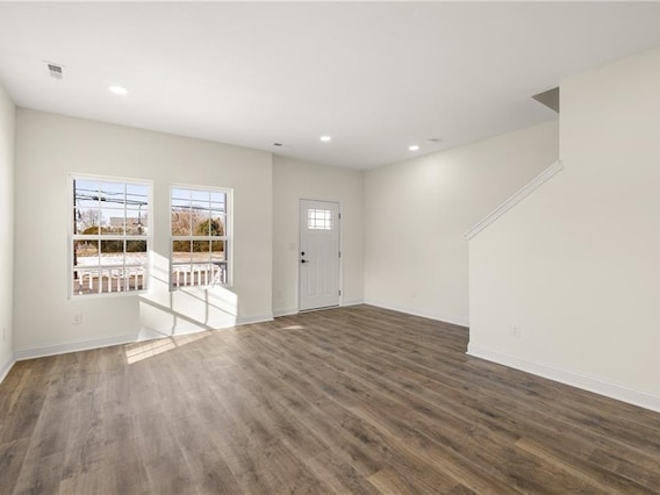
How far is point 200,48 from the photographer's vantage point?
252 cm

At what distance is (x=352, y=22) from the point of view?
2.27 metres

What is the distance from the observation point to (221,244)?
16.6ft

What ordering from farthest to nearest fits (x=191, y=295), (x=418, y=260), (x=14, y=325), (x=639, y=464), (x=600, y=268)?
(x=418, y=260) > (x=191, y=295) > (x=14, y=325) > (x=600, y=268) > (x=639, y=464)

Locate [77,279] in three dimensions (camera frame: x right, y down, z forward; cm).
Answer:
(-308, 39, 390)

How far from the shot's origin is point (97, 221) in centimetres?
404

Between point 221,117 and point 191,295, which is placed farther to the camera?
point 191,295

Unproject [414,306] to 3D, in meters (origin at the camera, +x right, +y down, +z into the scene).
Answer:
(1.50, 1.05, 5.92)

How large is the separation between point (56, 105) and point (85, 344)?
2.75 m

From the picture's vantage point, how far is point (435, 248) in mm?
5567

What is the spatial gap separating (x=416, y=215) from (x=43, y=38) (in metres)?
5.16

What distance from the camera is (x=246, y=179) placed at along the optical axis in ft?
16.9

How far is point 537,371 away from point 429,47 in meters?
3.12

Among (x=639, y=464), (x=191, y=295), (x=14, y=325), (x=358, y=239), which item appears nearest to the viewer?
(x=639, y=464)

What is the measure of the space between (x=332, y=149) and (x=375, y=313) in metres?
2.98

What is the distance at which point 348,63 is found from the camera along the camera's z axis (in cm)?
277

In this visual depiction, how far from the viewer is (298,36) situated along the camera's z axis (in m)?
2.40

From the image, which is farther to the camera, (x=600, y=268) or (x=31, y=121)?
(x=31, y=121)

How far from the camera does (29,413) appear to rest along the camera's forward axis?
7.97 feet

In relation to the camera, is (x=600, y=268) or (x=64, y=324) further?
(x=64, y=324)

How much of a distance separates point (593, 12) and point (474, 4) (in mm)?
830

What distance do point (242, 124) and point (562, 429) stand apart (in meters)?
4.32

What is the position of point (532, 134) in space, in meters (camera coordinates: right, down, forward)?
(2.66, -1.49, 4.40)
